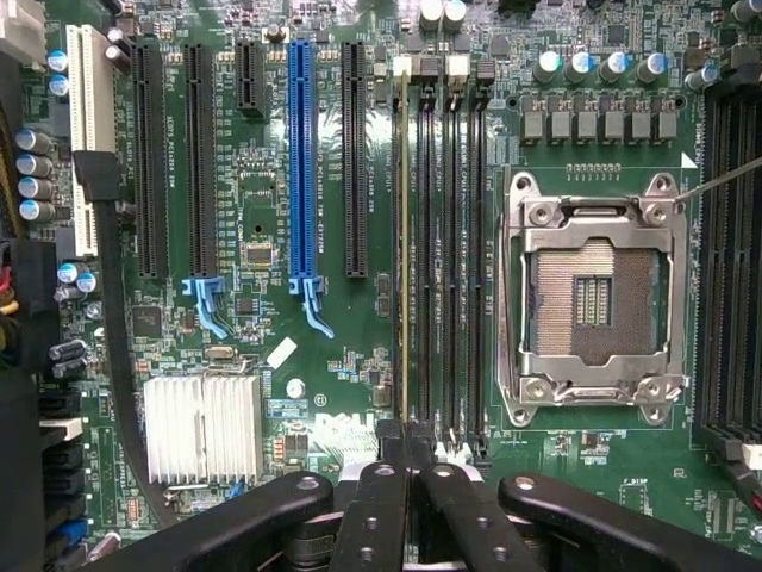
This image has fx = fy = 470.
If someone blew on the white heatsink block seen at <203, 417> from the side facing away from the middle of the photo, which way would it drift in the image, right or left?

right

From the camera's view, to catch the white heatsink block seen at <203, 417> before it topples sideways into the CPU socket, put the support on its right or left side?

right

